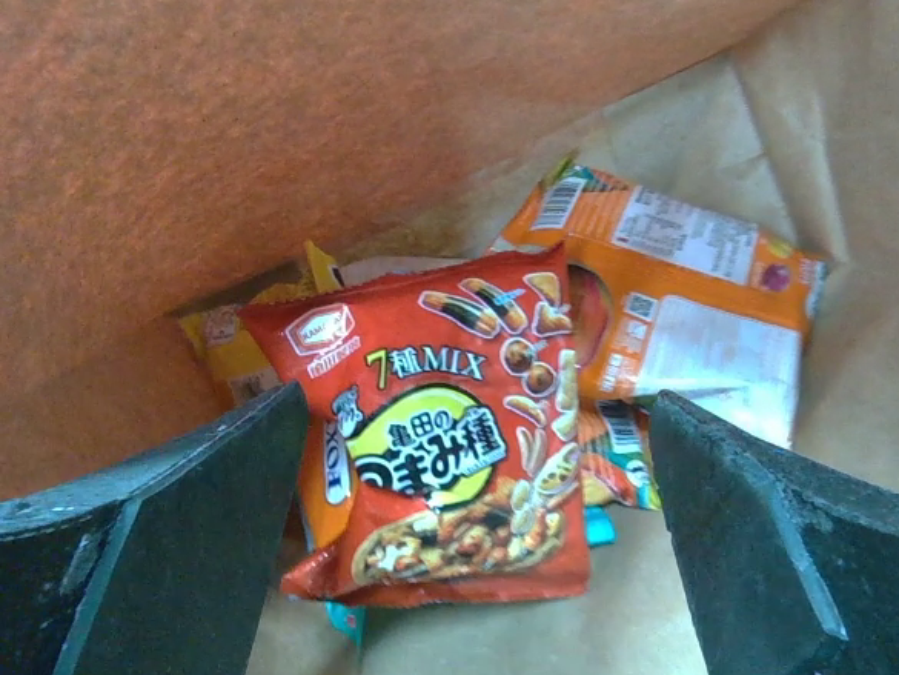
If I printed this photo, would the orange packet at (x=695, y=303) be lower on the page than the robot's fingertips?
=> No.
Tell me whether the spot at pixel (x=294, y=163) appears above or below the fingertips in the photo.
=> Above.
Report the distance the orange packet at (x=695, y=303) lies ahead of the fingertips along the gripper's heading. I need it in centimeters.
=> About 9 centimeters.
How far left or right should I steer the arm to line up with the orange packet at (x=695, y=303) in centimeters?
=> Right by 9 centimeters.
